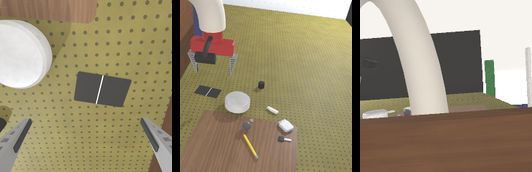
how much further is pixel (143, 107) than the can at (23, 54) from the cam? Along the viewing axis, pixel (143, 107) lies beyond the can at (23, 54) by 0.075 meters.
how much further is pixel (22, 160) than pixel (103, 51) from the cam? Along the viewing axis, pixel (22, 160) lies beyond pixel (103, 51) by 0.119 meters.
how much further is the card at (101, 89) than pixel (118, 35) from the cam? Along the viewing axis, the card at (101, 89) lies beyond pixel (118, 35) by 0.038 meters.
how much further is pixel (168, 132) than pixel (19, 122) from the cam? Along the viewing axis, pixel (168, 132) lies beyond pixel (19, 122) by 0.357 meters.
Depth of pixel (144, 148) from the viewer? Pixel (144, 148) appears at a camera distance of 0.278 meters.
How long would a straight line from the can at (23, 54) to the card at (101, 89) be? The estimated distance from the card at (101, 89) to the can at (23, 54) is 0.124 meters.
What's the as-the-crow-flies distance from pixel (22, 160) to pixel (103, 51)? Between pixel (22, 160) and pixel (103, 51), the distance is 0.306 meters.
